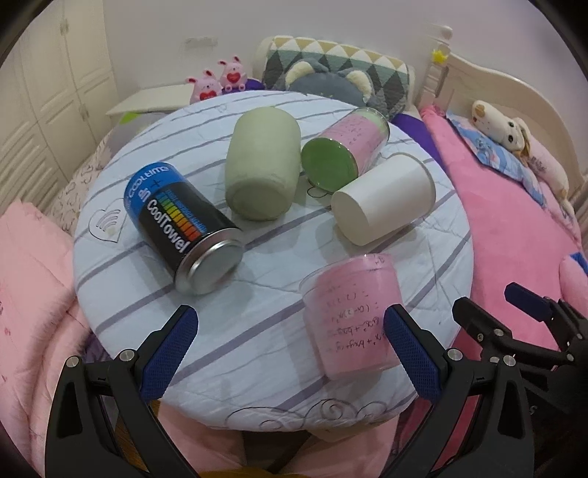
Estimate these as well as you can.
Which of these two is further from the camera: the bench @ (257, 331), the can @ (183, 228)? the bench
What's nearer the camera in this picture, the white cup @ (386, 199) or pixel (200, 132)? the white cup @ (386, 199)
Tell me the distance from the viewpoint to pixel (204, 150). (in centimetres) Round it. 28 cm
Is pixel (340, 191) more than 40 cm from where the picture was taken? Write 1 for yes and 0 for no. 0
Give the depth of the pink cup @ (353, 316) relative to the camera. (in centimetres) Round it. 12 cm
